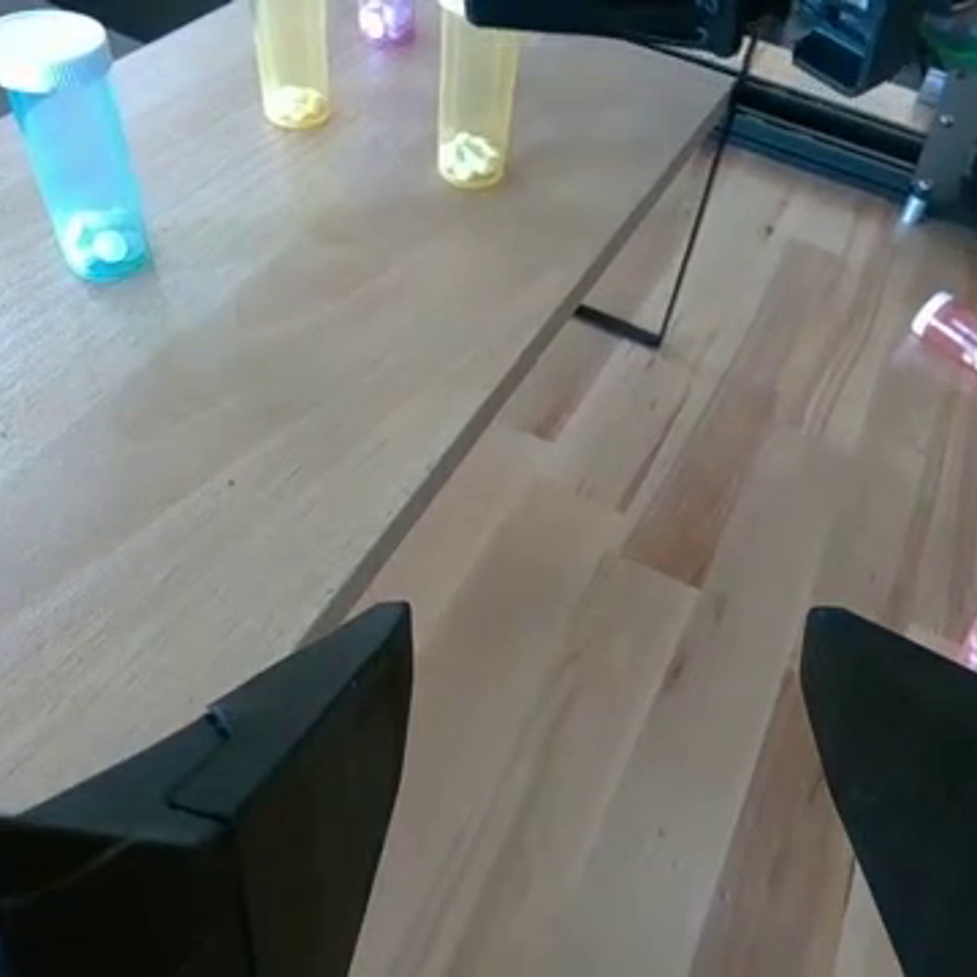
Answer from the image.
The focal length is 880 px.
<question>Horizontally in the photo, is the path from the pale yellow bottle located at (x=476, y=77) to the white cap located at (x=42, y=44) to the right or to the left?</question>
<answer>left</answer>
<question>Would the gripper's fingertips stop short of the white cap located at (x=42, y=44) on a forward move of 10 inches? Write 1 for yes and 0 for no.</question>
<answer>0</answer>
